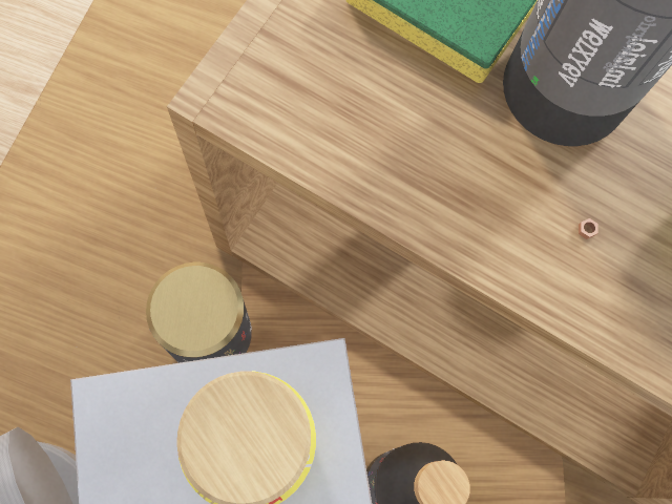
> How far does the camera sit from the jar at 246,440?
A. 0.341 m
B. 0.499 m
A.
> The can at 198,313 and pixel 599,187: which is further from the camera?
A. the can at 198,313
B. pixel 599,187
A.
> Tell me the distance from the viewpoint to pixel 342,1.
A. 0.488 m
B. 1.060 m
A.
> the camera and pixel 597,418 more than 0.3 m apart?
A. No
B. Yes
B.
